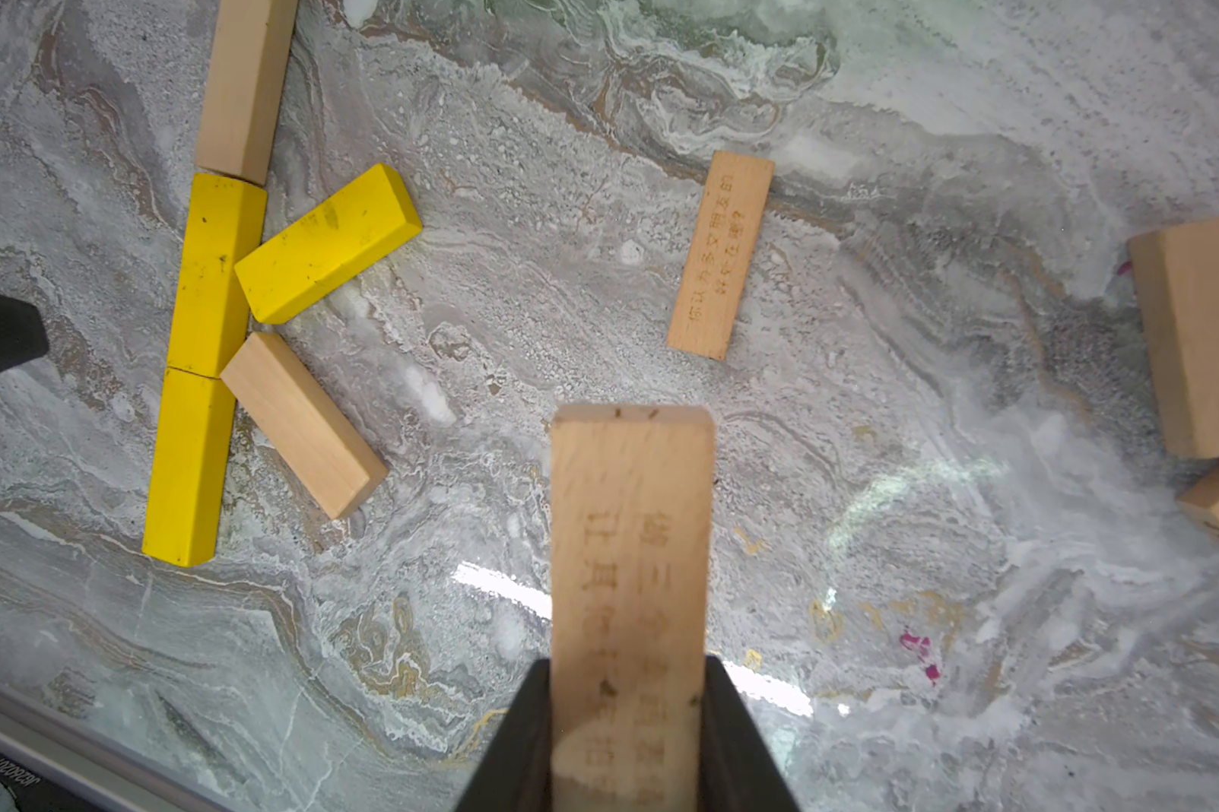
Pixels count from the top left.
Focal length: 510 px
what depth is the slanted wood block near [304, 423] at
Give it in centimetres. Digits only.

24.1

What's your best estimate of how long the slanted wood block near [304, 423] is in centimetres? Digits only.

9.2

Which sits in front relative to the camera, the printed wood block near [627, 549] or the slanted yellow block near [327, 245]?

printed wood block

